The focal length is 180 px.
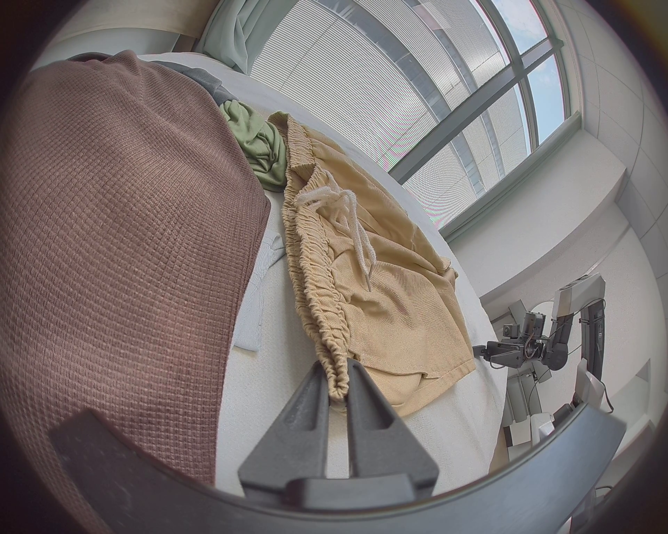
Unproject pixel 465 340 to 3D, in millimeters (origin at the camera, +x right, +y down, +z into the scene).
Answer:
(203, 113, 229)

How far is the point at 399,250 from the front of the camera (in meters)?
0.242

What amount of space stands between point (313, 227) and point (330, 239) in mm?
17

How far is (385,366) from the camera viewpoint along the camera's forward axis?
4.43 inches

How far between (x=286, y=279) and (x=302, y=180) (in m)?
0.102

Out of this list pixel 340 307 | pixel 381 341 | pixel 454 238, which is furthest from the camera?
pixel 454 238

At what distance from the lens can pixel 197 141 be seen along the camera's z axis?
0.286 feet

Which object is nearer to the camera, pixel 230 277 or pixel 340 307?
pixel 230 277

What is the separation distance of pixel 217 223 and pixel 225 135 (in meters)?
0.102

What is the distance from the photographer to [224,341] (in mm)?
63

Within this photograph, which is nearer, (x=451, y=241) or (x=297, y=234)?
(x=297, y=234)

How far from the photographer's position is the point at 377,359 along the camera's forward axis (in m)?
0.111

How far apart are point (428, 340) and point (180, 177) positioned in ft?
0.840

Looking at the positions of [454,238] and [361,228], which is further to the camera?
[454,238]

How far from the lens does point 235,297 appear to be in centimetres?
7.7

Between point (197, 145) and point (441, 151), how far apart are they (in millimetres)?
1687

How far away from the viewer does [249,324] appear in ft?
0.287

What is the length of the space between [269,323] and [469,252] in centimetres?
228.8

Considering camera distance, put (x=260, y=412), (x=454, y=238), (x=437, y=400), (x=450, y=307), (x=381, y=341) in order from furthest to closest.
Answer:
(x=454, y=238) > (x=450, y=307) > (x=437, y=400) > (x=381, y=341) > (x=260, y=412)

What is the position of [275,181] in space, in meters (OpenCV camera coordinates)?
(-0.058, -0.084, 0.162)

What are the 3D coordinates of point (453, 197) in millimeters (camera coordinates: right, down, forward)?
(1211, -709, 1555)

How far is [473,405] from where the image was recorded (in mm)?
198

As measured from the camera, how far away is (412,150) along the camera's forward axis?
4.026ft
